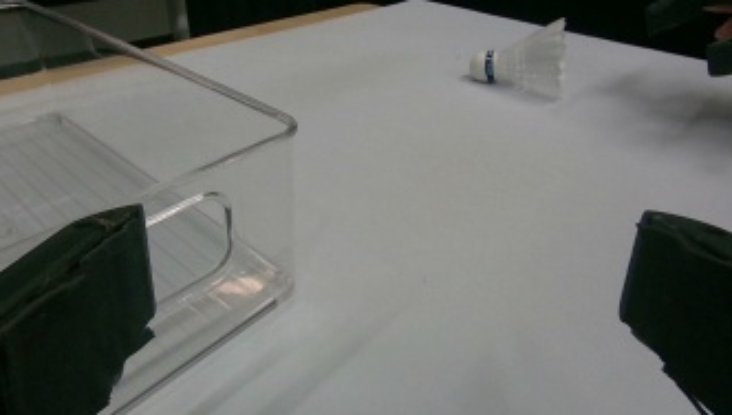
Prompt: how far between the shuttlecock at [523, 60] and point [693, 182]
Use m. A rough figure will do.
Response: That's roughly 0.17 metres.

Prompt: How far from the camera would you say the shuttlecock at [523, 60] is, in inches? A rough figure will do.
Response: Somewhere near 17 inches.

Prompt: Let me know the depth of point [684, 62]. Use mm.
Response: 519 millimetres from the camera.

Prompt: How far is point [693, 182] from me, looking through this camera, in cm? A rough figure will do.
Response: Maybe 31 centimetres.

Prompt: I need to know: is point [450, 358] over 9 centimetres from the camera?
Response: Yes.

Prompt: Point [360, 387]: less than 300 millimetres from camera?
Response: Yes.

